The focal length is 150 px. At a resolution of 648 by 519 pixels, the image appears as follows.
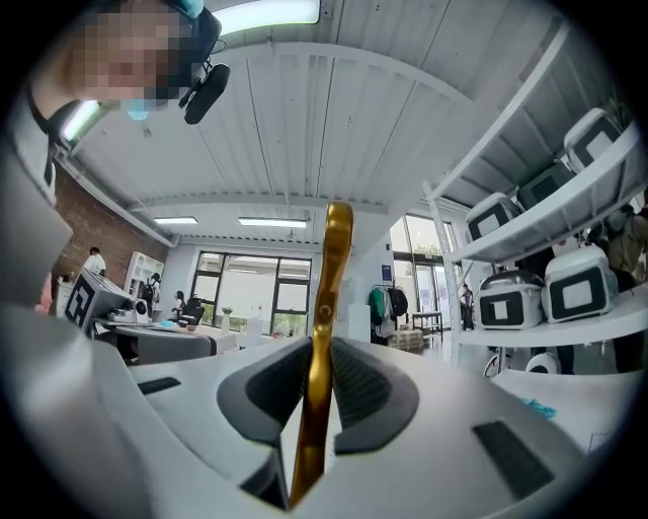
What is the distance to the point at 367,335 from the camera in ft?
8.913

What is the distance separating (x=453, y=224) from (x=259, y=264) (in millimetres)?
6239

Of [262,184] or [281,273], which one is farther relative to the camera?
[281,273]

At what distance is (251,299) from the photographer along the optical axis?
346.1cm

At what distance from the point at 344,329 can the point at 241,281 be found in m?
2.735

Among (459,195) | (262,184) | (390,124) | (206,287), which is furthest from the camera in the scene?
(206,287)

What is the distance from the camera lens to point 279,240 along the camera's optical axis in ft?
11.924

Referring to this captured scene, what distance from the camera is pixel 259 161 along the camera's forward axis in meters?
1.599

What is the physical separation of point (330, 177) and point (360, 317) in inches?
98.09

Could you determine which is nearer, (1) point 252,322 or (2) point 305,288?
(1) point 252,322

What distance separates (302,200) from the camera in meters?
2.148

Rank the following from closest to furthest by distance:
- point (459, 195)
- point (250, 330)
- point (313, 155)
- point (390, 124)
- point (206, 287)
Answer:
point (459, 195) < point (390, 124) < point (313, 155) < point (250, 330) < point (206, 287)

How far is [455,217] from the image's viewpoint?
420.2cm

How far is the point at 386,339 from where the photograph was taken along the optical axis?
9.170ft

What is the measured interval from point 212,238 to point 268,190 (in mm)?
2569

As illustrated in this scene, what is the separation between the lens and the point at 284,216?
2719mm

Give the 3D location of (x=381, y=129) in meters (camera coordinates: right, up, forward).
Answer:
(0.565, 1.292, 1.209)

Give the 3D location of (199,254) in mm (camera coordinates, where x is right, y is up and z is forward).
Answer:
(-3496, 104, 3605)

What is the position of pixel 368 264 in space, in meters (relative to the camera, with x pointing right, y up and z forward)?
(1.070, -0.134, 3.691)

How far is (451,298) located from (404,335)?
2239 mm

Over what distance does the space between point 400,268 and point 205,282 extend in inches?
207.81

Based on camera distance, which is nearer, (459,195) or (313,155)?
(459,195)

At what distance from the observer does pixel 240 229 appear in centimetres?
314.1
